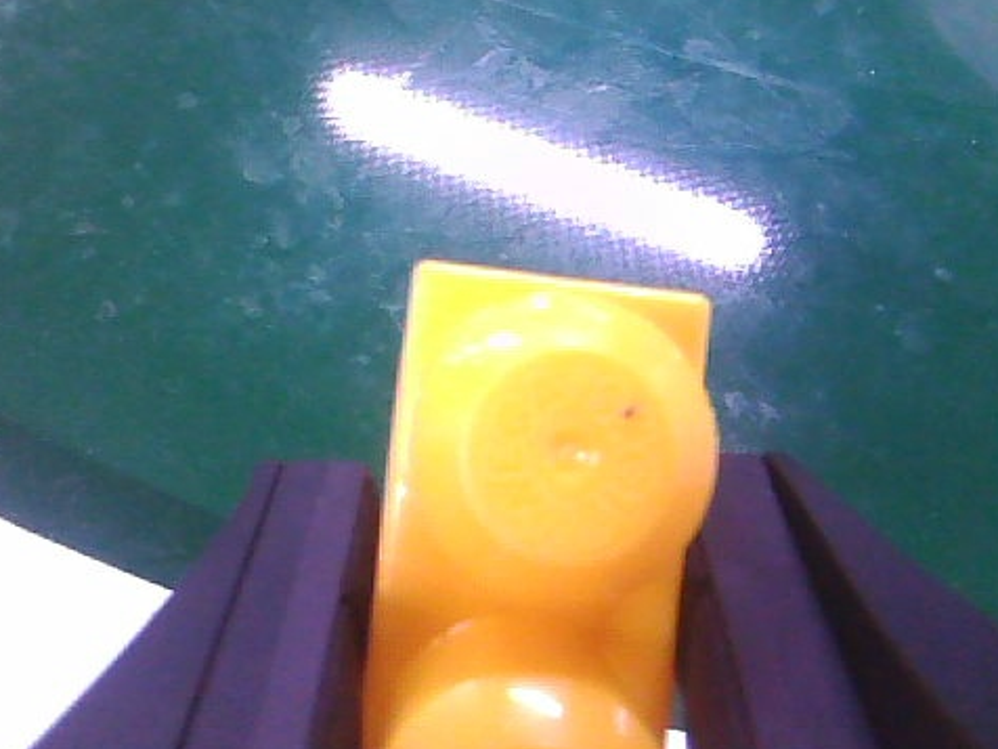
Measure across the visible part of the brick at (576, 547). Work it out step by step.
True size ≈ 3.0 cm
Endpoints: (380, 525), (684, 560)
Size in the image = √((684 - 380)² + (560 - 525)²) = 306 px
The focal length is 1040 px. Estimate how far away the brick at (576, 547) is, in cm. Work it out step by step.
Depth = focal length · true size / size in the image = 1040 · 3.0 / 306 = 10.2 cm
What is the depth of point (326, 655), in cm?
8.2
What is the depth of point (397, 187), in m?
0.392
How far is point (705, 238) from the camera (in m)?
0.394
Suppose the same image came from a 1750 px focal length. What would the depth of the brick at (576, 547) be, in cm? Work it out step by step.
Depth = focal length · true size / size in the image = 1750 · 3.0 / 306 = 17.2 cm
